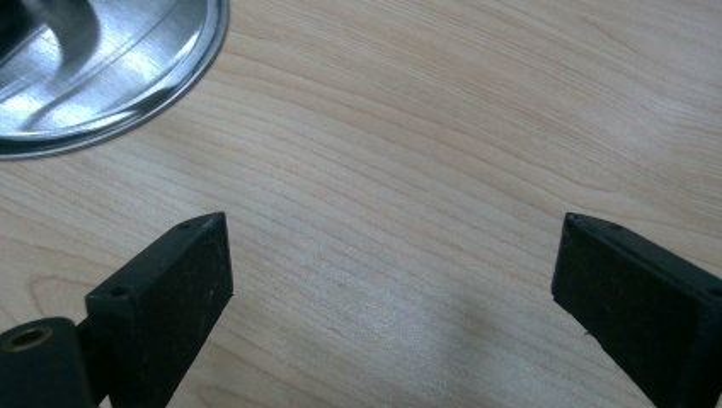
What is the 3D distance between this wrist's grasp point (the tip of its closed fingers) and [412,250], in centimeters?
2.4

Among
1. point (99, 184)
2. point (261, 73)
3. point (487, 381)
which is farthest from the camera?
point (261, 73)

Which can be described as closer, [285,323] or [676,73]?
[285,323]

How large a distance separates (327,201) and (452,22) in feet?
0.373

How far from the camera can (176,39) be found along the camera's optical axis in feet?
0.534

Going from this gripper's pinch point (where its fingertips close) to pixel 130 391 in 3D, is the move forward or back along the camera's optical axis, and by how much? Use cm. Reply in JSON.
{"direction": "back", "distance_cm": 5.2}

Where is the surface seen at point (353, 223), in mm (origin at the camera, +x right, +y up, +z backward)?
(-3, -7, -135)

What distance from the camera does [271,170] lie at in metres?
0.142

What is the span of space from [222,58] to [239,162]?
0.055m

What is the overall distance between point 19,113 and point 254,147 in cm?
9.1

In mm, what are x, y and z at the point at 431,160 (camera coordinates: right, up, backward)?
(28, 17, -148)

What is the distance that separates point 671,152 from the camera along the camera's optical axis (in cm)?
15.5

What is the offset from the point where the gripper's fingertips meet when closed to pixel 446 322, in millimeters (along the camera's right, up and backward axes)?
(20, -33, -10)

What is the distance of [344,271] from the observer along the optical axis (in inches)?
5.01

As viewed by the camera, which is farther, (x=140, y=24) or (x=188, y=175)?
(x=140, y=24)

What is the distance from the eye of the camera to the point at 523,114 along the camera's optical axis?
0.159 metres

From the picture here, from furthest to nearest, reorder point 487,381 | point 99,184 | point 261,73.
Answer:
point 261,73 > point 99,184 > point 487,381

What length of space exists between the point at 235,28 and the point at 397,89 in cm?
8.2

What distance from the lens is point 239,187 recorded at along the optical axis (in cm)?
13.9

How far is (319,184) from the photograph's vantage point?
14.1 centimetres

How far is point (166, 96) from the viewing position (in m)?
0.152

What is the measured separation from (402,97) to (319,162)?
0.157 ft

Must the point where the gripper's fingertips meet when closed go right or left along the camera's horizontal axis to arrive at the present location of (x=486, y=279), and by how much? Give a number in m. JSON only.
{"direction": "right", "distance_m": 0.035}

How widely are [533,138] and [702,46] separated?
112mm

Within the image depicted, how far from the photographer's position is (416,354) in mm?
117

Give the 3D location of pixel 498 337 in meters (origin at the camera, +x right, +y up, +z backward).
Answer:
(0.045, -0.044, -0.121)

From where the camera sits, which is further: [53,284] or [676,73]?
[676,73]
